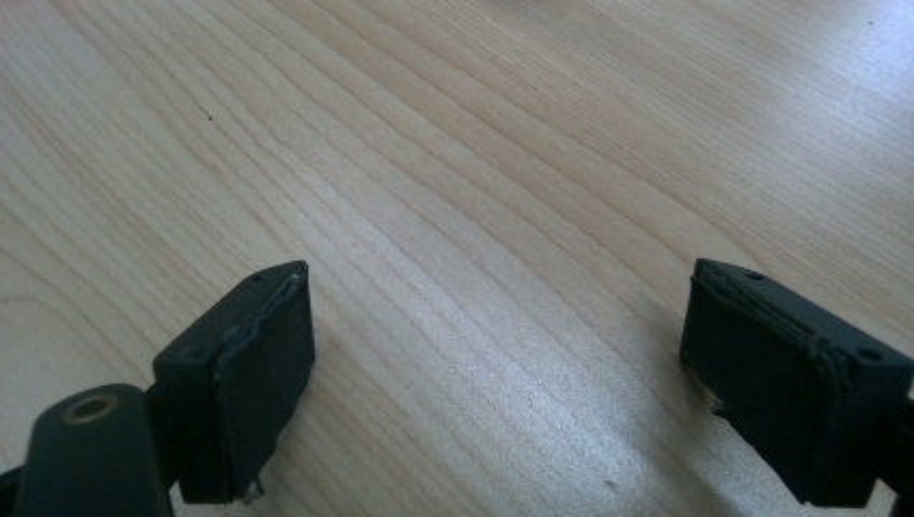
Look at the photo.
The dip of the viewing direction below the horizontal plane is 62°.
